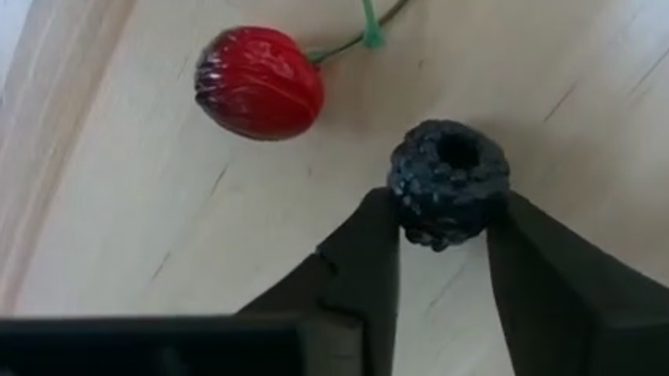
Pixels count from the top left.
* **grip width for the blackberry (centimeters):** 2.3
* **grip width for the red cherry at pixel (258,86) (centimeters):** 2.6
